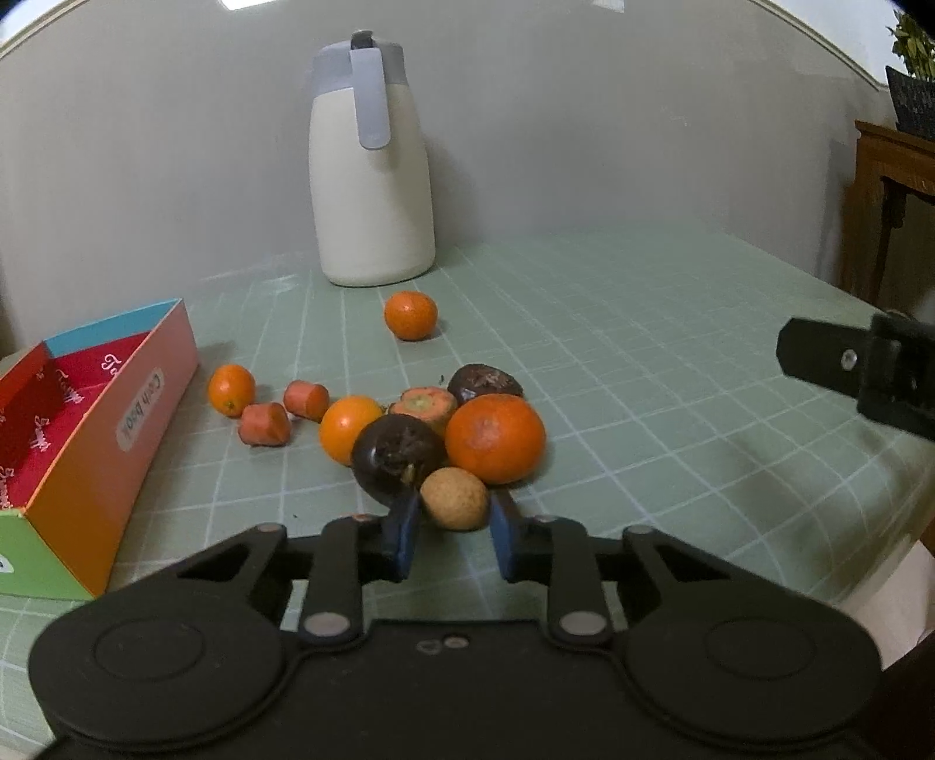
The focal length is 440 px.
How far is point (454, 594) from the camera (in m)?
0.142
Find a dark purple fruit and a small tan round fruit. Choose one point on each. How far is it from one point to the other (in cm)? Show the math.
Dark purple fruit: pixel (393, 456), depth ≈ 16.8 cm
Small tan round fruit: pixel (454, 498), depth ≈ 15.7 cm
Gap in the image plane ≈ 2.8 cm
Depth gap = 16.8 - 15.7 = 1.1 cm
Total distance = sqrt(gap in the image plane^2 + depth gap^2) = sqrt(2.8^2 + 1.1^2) = 3.0 cm
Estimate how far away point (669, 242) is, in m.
0.561
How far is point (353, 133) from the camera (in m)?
0.345
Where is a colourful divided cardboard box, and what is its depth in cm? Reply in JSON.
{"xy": [87, 433], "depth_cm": 14.7}
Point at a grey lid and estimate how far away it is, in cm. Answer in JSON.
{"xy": [333, 72], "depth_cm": 32.6}
